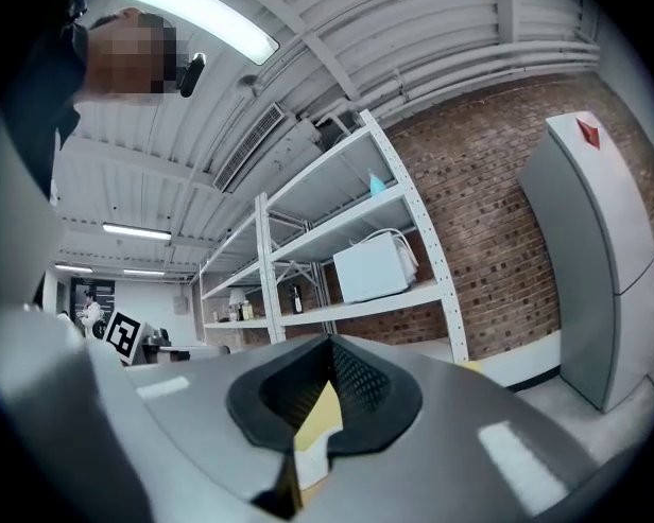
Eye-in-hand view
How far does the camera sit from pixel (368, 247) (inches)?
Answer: Measured from the camera, pixel (368, 247) is 25.7 in away.
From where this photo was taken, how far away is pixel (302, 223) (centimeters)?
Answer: Pixel (302, 223) has a depth from the camera of 160.6 cm.
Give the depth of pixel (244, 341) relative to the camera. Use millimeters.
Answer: The depth of pixel (244, 341) is 2424 mm.
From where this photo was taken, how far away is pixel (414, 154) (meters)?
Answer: The depth of pixel (414, 154) is 1.080 m.
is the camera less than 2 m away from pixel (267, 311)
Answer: Yes
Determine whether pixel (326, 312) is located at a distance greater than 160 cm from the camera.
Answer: No
